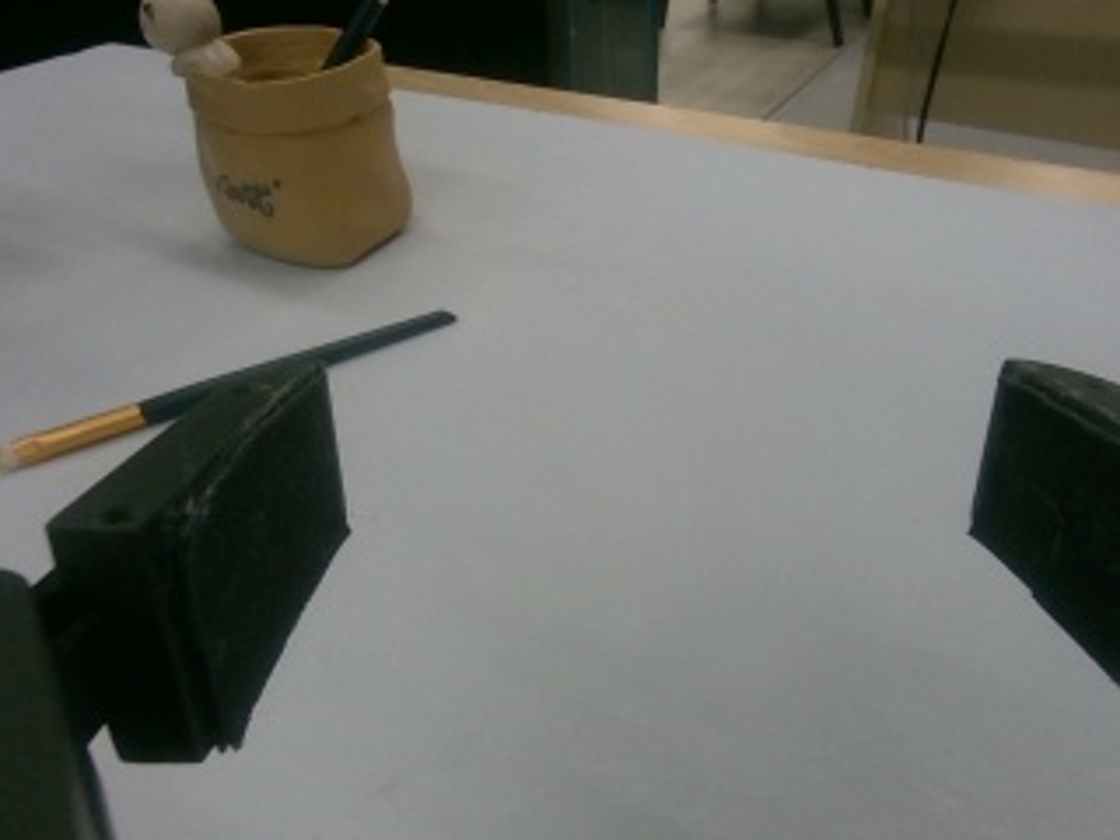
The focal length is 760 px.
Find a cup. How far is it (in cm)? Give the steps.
Pixel: (299, 148)
Edges: (200, 167), (392, 129)
Apparent span = √((392 − 200)² + (167 − 129)²) = 196 px
Physical span ≈ 8.0 cm
Depth = focal length × physical span ÷ apparent span = 760 × 8.0 ÷ 196 = 31.0 cm
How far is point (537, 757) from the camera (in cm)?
15.9
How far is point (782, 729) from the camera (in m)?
0.162
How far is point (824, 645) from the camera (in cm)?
17.7
